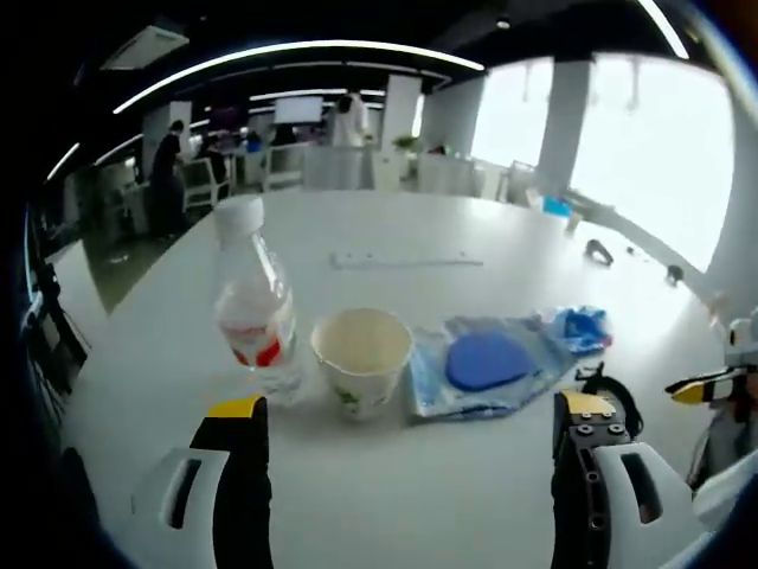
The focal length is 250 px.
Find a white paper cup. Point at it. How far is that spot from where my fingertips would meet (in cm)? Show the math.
Where the fingertips would meet: pixel (397, 388), depth ≈ 12.4 cm
White paper cup: pixel (361, 344), depth ≈ 20.9 cm
Ahead = object depth - fingertip depth = 20.9 - 12.4 = 8.5 cm
Right of the fingertips ≈ -3.2 cm
Down from the fingertips ≈ -0.5 cm
Straight-line distance = √(ahead² + right² + down²) = √(8.5² + (-3.2)² + (-0.5)²) = 9.1 cm
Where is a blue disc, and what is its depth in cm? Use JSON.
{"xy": [486, 360], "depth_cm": 25.9}
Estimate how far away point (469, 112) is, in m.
3.662
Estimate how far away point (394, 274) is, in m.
0.412
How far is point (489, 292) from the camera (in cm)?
40.2
